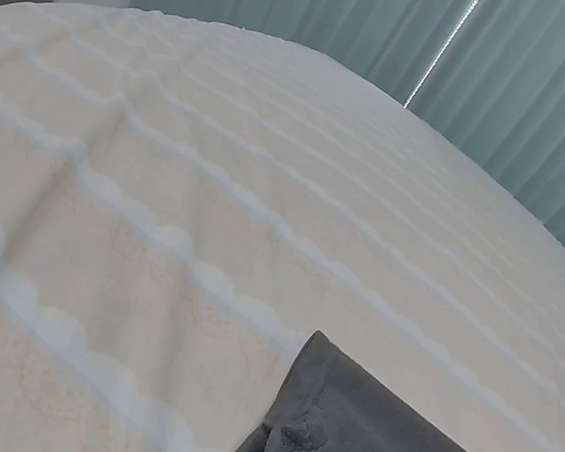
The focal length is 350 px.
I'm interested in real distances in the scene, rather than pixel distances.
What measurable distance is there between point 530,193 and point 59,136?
1640mm

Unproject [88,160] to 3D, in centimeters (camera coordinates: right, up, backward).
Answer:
(-11.4, 4.3, -19.5)

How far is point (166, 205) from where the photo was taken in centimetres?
20.0

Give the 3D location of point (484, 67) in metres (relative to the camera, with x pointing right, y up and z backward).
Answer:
(0.792, 0.658, -1.282)

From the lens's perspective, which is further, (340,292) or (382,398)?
(340,292)

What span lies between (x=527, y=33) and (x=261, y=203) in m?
1.520

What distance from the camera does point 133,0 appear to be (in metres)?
1.870

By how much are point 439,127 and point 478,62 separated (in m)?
0.310

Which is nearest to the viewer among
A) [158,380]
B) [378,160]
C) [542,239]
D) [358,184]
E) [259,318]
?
[158,380]

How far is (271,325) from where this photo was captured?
17.0cm

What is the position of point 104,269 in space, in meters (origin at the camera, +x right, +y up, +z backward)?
(-0.081, -0.018, -0.148)

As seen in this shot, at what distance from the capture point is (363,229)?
0.975 feet

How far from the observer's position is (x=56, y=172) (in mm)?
172

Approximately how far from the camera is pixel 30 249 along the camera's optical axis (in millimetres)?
134

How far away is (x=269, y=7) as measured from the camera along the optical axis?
158.8 cm

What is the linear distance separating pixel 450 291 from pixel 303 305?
0.174m

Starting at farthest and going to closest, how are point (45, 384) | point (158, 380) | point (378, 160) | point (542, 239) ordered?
point (542, 239) > point (378, 160) > point (158, 380) > point (45, 384)

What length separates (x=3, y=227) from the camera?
13.0cm

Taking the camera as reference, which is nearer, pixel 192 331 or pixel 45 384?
pixel 45 384

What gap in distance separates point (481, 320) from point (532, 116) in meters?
1.371

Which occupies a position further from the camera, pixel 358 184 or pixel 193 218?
pixel 358 184

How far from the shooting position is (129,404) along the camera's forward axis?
0.108 metres

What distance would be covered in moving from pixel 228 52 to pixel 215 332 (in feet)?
1.786
